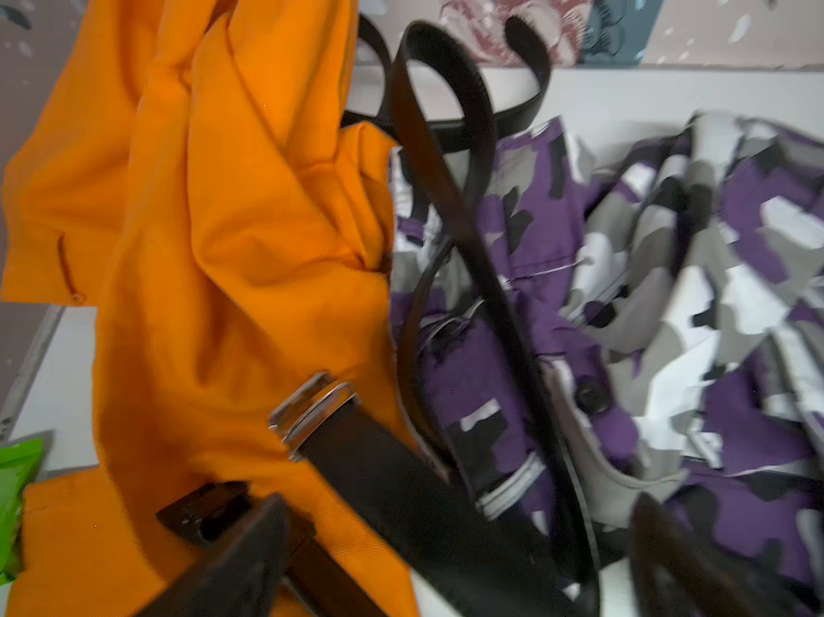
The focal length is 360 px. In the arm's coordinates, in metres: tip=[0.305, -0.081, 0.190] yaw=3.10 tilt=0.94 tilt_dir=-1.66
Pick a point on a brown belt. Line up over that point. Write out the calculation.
Brown belt: at (324, 579)
Going straight down, the gripper lands at: (441, 503)
Offset right in the picture ≈ -0.068 m
Offset up in the picture ≈ -0.036 m
Picture right, in the arm's axes = (cos(yaw), sin(yaw)) = (cos(3.10), sin(3.10)) = (-0.999, 0.042)
Picture up, in the arm's axes = (-sin(yaw), cos(yaw)) = (-0.042, -0.999)
Move = offset right * picture right + offset up * picture up = -0.068 * (-0.999, 0.042) + (-0.036) * (-0.042, -0.999) = (0.069, 0.033) m
Goal = tip + move = (0.305, -0.081) + (0.069, 0.033) = (0.374, -0.048) m
Distance to move = sqrt(0.069^2 + 0.033^2) = 0.076 m
Already lined up (within 0.02 m)? 0.076 >= 0.02, so no
